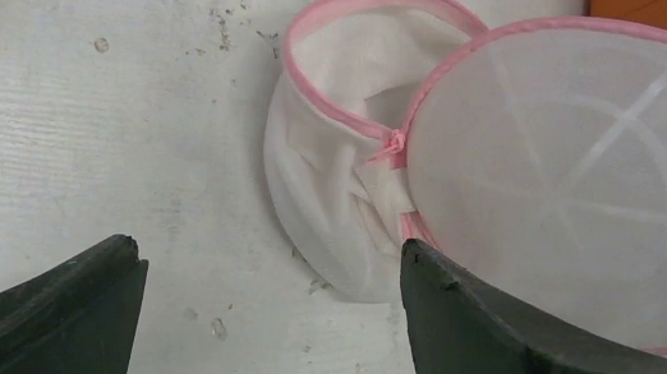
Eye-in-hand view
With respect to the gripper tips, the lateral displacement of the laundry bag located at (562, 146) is 118 millimetres right.
